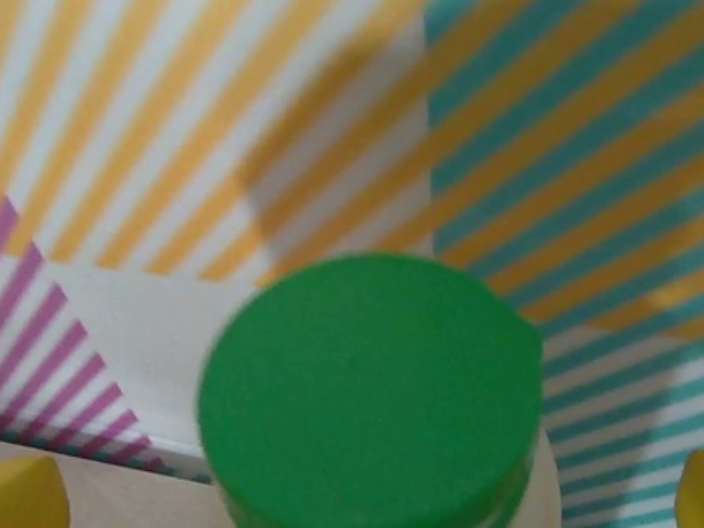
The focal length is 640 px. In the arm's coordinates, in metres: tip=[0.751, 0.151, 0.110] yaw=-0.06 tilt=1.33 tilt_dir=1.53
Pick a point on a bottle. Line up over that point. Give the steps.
Bottle: pixel (377, 452)
Where the gripper would land: (368, 488)
Offset right in the picture ≈ 0.003 m
Offset up in the picture ≈ -0.011 m (measured in the arm's xy plane; from this camera angle, the point appears above the landing spot)
Picture right, in the arm's axes = (cos(yaw), sin(yaw)) = (cos(-0.06), sin(-0.06)) = (0.998, -0.060)
Picture up, in the arm's axes = (-sin(yaw), cos(yaw)) = (0.060, 0.998)
Move = offset right × picture right + offset up × picture up = 0.003 × (0.998, -0.060) + (-0.011) × (0.060, 0.998) = (0.002, -0.011) m
Target = tip + move = (0.751, 0.151) + (0.002, -0.011) = (0.753, 0.140) m
Distance to move = √(0.002² + (-0.011)²) = 0.011 m
Lined up before the move (within 0.02 m)? 0.011 < 0.02, so yes
